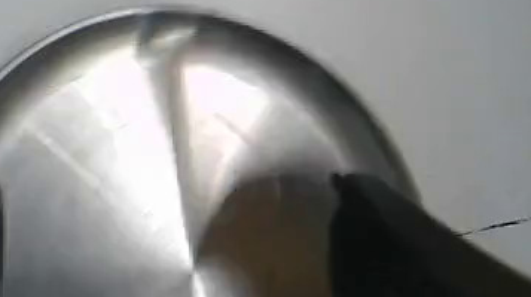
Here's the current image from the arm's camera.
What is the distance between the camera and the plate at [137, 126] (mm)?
351 mm
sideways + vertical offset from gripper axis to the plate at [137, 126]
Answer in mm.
Left: 14 mm, down: 80 mm
